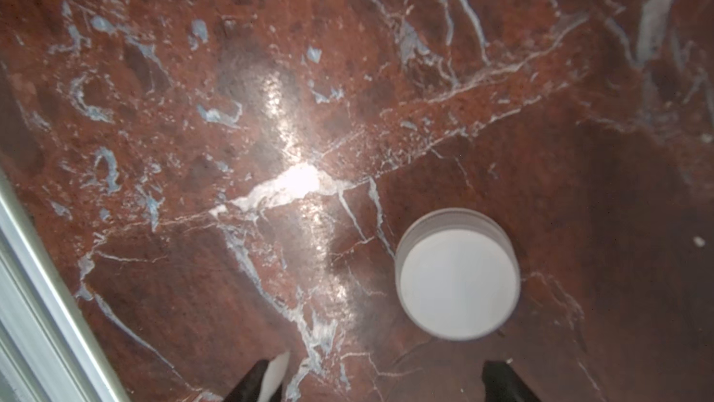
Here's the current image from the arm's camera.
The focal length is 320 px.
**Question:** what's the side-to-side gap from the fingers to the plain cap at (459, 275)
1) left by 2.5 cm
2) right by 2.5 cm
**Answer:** 2

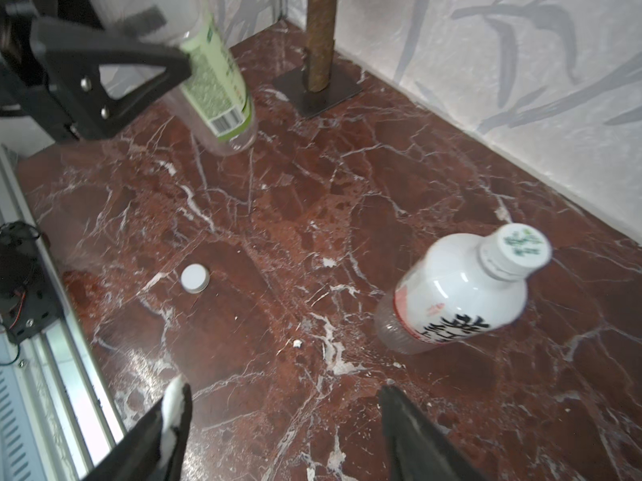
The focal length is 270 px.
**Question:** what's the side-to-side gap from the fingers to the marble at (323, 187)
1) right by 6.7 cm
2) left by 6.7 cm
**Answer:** 1

